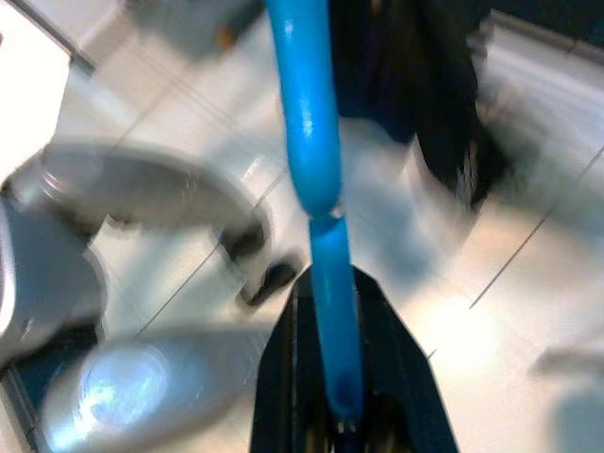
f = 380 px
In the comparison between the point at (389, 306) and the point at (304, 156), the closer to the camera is the point at (304, 156).
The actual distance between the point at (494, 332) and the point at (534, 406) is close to 13.1 cm.
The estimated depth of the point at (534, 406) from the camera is 65.8 cm.
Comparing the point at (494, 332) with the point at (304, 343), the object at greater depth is the point at (494, 332).
